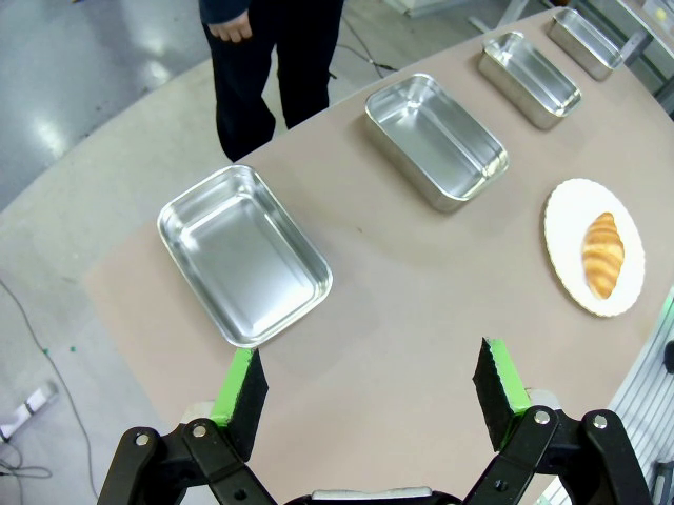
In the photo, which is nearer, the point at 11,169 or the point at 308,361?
the point at 308,361

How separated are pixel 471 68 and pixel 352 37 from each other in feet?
4.692

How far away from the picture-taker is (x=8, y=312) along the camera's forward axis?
1.152 m

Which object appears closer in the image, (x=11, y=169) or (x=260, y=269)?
(x=260, y=269)

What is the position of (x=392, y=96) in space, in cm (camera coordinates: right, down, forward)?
(7.5, -22.0, 48.5)

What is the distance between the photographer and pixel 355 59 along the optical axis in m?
1.696

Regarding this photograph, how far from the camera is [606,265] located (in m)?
0.449

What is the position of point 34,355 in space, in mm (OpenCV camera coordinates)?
(-1170, 375, 1111)

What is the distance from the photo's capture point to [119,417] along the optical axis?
1090mm

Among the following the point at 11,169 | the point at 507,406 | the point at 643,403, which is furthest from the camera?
the point at 11,169

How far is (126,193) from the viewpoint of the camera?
138.9 cm

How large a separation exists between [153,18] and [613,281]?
2376 mm

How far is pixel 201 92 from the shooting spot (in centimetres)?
157.0

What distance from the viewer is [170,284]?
0.416 metres

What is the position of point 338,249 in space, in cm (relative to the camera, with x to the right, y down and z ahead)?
(0.2, -1.0, 45.2)

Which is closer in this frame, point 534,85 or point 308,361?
point 308,361

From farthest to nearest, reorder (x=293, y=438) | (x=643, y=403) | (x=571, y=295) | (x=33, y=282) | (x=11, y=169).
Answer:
(x=11, y=169)
(x=33, y=282)
(x=643, y=403)
(x=571, y=295)
(x=293, y=438)

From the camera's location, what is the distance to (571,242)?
19.24 inches

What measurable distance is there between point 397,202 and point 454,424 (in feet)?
0.926

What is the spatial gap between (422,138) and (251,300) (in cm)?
31.8

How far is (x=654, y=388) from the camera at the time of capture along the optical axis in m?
0.575

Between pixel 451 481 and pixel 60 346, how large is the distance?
139.1 centimetres

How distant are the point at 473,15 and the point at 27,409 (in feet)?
9.935
